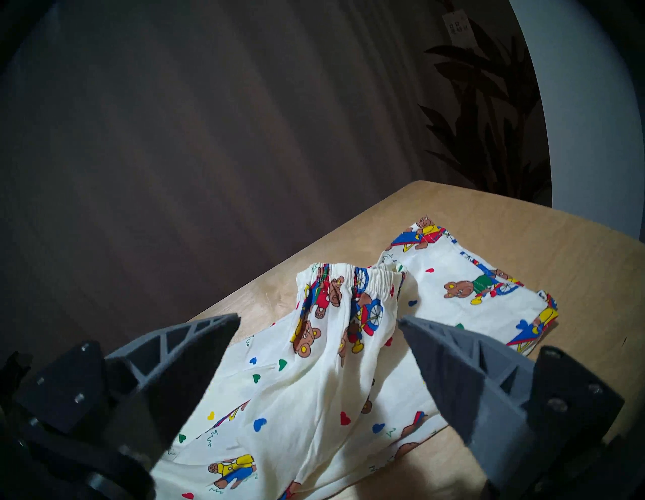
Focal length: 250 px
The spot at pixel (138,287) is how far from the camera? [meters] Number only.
0.871

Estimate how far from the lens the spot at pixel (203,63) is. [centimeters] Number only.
68.6

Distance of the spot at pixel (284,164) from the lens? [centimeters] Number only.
87.2

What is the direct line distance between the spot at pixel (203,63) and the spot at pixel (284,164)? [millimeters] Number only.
421

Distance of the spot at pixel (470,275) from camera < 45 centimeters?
yes

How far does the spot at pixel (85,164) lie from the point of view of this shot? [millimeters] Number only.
674

